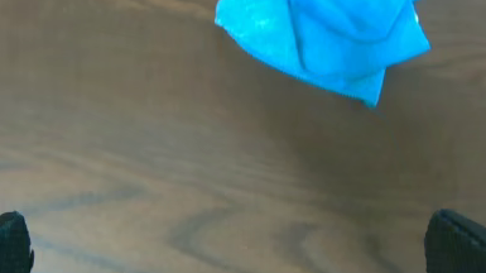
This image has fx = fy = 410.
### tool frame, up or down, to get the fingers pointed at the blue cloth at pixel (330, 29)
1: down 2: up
1: down

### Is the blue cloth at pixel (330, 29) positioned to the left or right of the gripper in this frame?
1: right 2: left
1: right

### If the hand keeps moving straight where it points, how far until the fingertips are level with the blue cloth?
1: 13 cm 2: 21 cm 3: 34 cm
3: 34 cm

